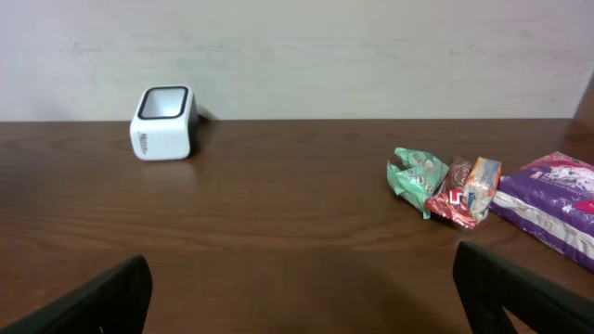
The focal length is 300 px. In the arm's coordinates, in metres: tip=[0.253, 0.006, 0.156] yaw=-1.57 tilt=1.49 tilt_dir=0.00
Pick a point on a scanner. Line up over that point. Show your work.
Scanner: pixel (164, 122)
Where the gripper would land: below the picture
Error right in the picture ≈ -0.197 m
Error up in the picture ≈ 0.355 m
Picture right, in the arm's axes = (cos(yaw), sin(yaw)) = (cos(-1.57), sin(-1.57)) = (0.001, -1.000)
Picture up, in the arm's axes = (-sin(yaw), cos(yaw)) = (1.000, 0.001)
Move = error right × picture right + error up × picture up = -0.197 × (0.001, -1.000) + 0.355 × (1.000, 0.001) = (0.355, 0.197) m
Goal = tip + move = (0.253, 0.006) + (0.355, 0.197) = (0.608, 0.203) m
Length of the move = √(0.355² + 0.197²) = 0.406 m
Lined up before the move (within 0.02 m)? 0.406 ≥ 0.02, so no
